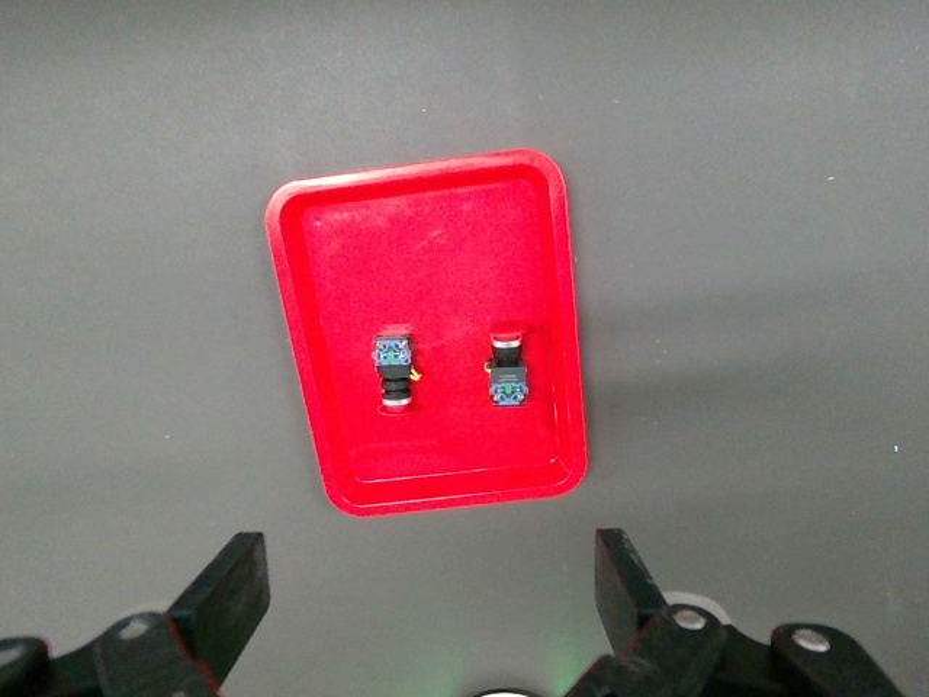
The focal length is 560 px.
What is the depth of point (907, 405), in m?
0.564
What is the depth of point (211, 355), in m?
0.562
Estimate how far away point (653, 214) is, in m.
0.516
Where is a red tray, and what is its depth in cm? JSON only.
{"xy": [450, 250], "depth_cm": 52.9}
